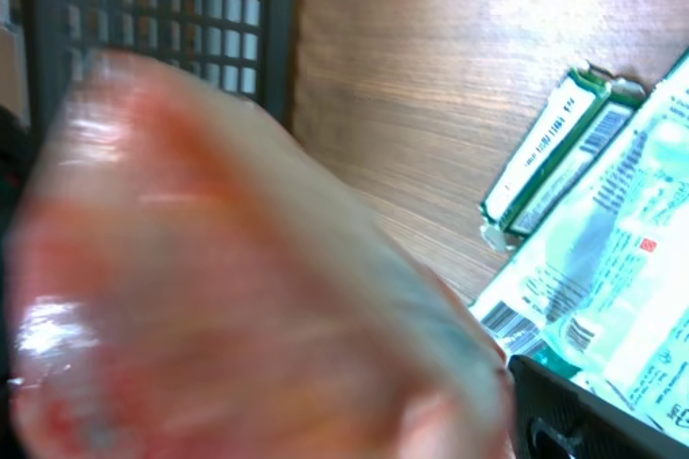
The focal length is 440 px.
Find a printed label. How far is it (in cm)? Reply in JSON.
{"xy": [570, 100], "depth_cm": 21.8}
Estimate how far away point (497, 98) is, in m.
0.286
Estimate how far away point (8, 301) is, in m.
0.095
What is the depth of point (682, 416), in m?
0.180
